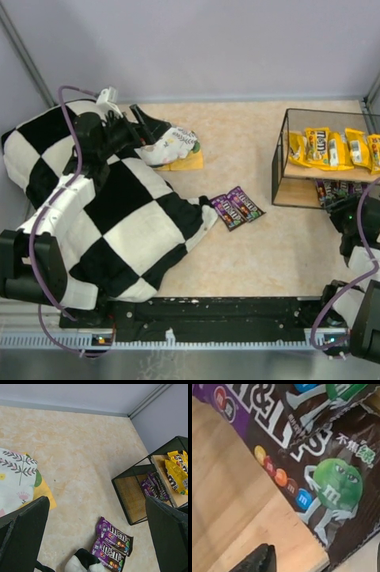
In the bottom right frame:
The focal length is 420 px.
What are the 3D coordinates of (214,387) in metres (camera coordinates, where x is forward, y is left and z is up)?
(0.209, 0.033, 0.043)

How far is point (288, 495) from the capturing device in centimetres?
18.1

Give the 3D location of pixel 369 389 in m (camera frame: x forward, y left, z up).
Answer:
(0.139, -0.028, 0.030)

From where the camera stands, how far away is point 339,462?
0.16 metres

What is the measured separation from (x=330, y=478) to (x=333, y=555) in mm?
34

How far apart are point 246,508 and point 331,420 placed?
0.305ft

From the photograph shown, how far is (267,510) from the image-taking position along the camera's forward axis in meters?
0.21

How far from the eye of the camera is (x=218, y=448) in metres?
0.25

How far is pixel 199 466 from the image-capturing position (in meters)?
0.26

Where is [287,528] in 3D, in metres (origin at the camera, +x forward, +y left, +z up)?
(0.205, -0.001, -0.025)

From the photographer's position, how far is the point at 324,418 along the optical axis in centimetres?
15.2

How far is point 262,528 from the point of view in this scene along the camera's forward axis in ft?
0.72

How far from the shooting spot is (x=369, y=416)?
0.492 feet

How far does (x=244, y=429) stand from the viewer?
193 millimetres
